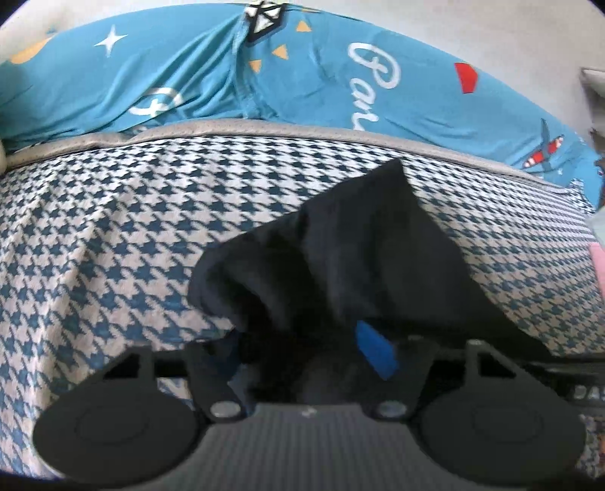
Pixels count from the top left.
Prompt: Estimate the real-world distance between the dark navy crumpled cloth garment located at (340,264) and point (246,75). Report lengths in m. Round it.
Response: 0.28m

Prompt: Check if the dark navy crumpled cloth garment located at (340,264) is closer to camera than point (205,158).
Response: yep

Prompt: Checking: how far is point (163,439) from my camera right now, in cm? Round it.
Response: 5cm

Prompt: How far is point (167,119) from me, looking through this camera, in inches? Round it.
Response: 11in

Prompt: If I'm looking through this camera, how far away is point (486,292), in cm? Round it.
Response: 22cm

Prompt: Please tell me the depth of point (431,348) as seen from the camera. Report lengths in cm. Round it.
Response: 9cm

